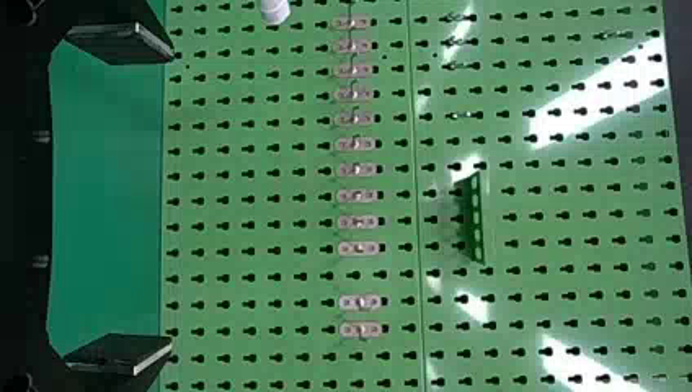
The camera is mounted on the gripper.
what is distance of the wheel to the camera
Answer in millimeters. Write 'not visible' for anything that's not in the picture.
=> not visible
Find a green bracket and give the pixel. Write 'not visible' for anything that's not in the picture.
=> column 475, row 216
